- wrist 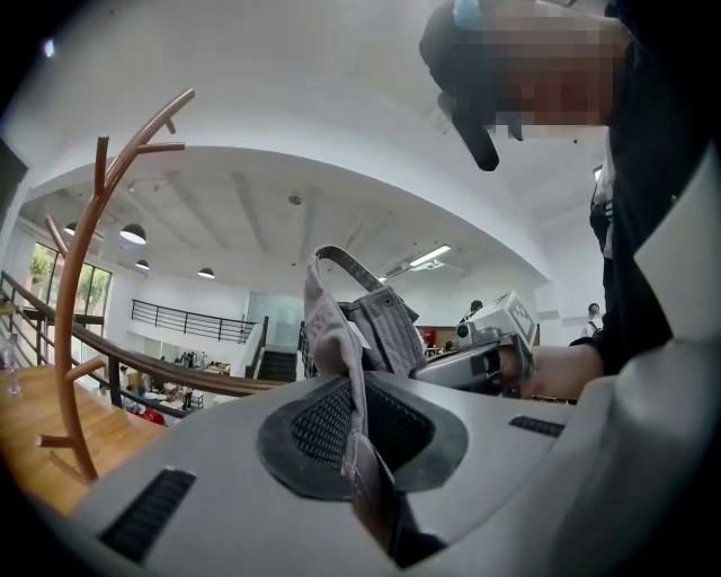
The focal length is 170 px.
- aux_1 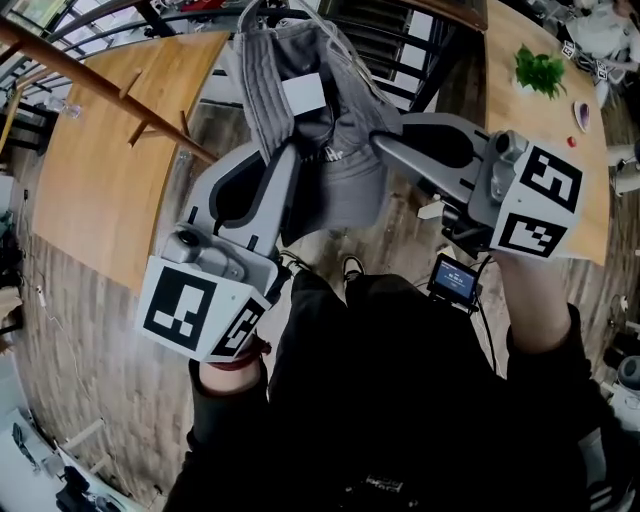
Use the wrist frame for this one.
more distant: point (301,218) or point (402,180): Point (301,218)
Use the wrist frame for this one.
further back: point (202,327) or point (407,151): Point (202,327)
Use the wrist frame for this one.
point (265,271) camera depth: 5.3 meters
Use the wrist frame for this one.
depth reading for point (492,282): 3.3 meters
